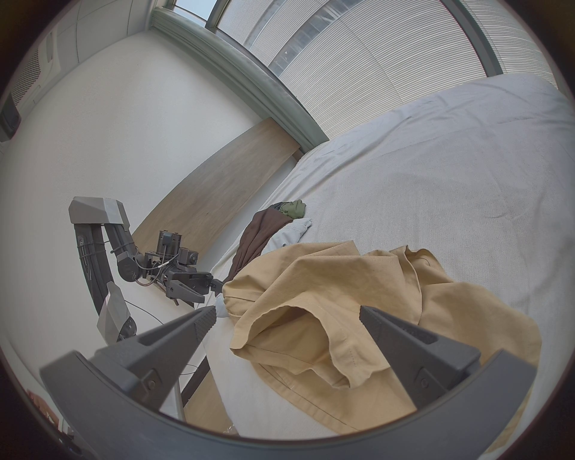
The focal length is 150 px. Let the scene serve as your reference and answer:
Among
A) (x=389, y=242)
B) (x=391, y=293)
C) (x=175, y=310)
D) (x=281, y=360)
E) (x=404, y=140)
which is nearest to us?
(x=391, y=293)

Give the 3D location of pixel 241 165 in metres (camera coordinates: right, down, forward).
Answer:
(-0.311, -0.451, 1.005)

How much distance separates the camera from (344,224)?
0.343 m

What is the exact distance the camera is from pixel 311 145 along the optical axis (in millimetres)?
1236

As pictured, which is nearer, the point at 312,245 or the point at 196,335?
the point at 196,335

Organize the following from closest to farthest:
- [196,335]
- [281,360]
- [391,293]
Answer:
[196,335] < [391,293] < [281,360]

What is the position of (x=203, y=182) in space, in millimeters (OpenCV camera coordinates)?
(-512, -297, 865)

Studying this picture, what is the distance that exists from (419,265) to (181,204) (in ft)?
3.342

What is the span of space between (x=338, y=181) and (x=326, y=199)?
87mm

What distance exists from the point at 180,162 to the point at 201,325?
1.103m

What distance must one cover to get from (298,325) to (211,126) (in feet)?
4.329

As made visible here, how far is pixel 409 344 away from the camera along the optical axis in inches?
1.72

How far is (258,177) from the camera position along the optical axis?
1.058 metres

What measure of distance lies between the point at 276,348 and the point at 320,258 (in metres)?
0.140

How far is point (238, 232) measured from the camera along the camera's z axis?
0.986 metres

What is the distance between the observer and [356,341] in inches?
4.35

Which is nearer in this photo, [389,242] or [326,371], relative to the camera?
[326,371]

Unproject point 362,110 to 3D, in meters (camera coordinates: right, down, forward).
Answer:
(0.529, -0.841, 0.852)

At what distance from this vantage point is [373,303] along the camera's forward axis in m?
0.149

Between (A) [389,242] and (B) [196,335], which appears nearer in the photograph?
(B) [196,335]

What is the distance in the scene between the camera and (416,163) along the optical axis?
28.6 centimetres

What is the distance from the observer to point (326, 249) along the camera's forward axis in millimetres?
228

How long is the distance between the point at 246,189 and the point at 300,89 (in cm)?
90.6
